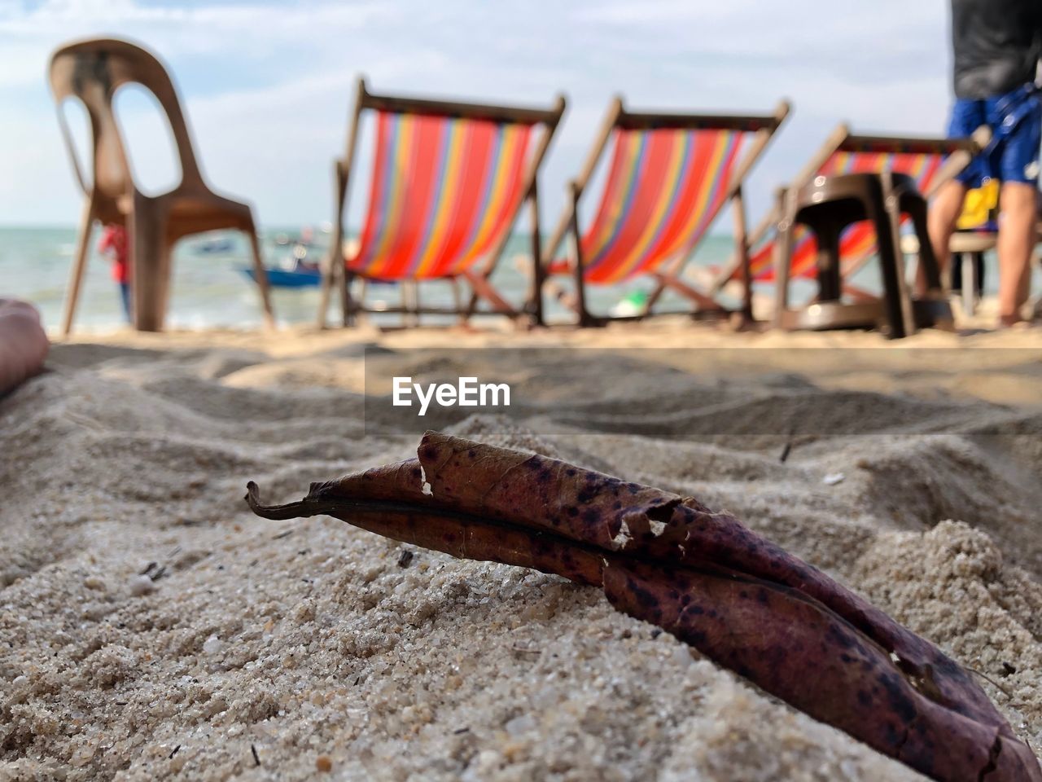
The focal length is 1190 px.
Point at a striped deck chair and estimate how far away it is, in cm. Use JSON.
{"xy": [849, 162], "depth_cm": 347.9}
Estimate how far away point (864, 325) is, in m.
2.824
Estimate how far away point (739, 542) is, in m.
1.324
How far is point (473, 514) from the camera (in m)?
1.379
